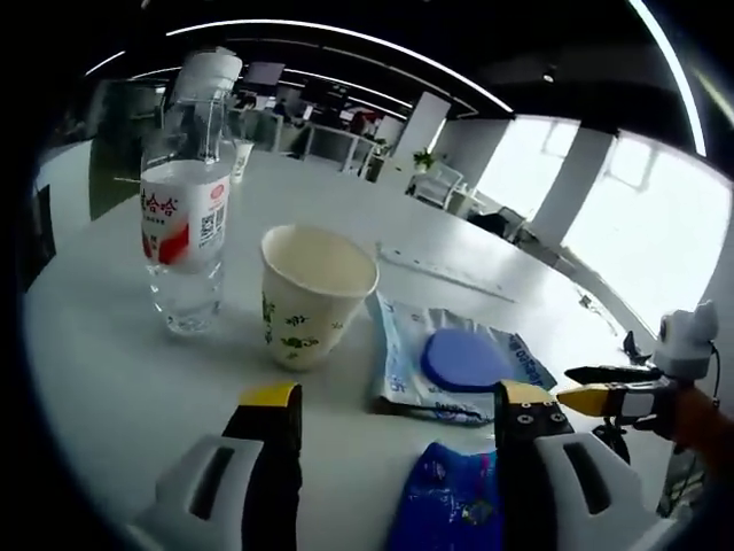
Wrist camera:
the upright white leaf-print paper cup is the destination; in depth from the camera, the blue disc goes closer
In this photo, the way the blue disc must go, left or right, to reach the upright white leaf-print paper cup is left.
